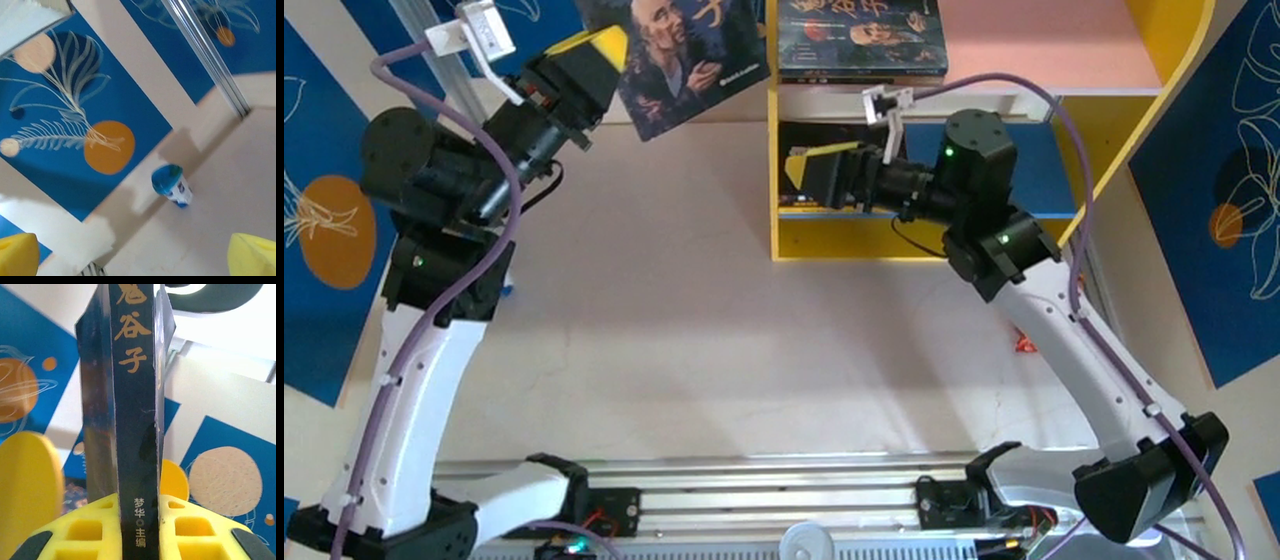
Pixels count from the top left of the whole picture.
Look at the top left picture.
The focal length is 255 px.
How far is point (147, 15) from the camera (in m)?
0.709
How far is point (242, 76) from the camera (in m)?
0.772
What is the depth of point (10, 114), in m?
0.652
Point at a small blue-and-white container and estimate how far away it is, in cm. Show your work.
Pixel: (173, 185)
Edges: (163, 166), (179, 206)
Apparent size = √((179 - 163)² + (206 - 166)²) = 43 px
Real size ≈ 12.3 cm
Distance from the camera = focal length · real size / apparent size = 255 · 12.3 / 43 = 72.9 cm
